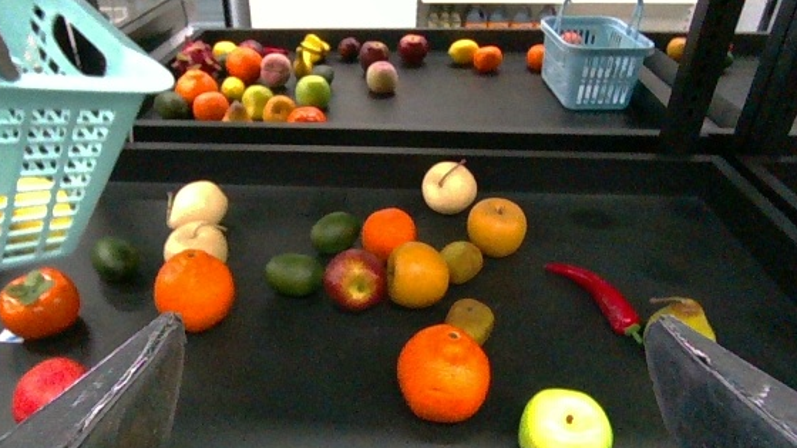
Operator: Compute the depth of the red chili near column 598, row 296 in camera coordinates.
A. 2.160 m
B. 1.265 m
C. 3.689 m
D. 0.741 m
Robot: D
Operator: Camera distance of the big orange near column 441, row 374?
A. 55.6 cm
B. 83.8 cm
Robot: A
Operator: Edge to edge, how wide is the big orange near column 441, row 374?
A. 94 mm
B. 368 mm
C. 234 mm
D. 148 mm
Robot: A
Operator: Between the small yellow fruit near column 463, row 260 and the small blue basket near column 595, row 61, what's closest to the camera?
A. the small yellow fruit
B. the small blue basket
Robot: A
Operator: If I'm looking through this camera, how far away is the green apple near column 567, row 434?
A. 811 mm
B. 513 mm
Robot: B
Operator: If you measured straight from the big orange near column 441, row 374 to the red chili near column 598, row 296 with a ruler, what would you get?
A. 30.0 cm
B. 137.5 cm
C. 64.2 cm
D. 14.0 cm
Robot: A
